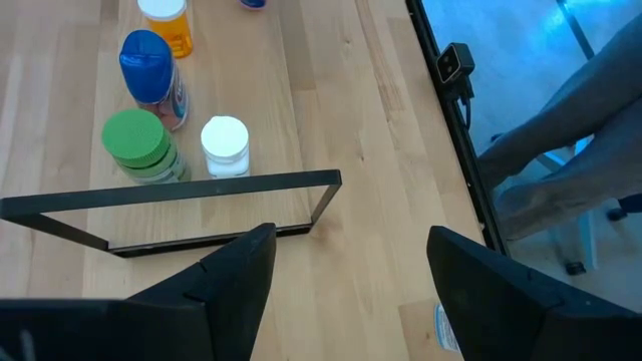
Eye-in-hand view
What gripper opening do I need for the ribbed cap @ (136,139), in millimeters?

Width-wise, the ribbed cap @ (136,139) comes in at 44 millimeters.

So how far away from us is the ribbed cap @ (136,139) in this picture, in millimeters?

From the viewpoint of this photo, the ribbed cap @ (136,139) is 249 millimeters away.

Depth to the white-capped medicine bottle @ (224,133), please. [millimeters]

The camera sees the white-capped medicine bottle @ (224,133) at a depth of 278 millimeters.

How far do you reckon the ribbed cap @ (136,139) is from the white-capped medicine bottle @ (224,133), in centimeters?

The segment joining the ribbed cap @ (136,139) and the white-capped medicine bottle @ (224,133) has a length of 6.6 centimeters.

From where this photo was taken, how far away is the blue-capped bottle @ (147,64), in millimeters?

The blue-capped bottle @ (147,64) sits 277 millimeters from the camera.

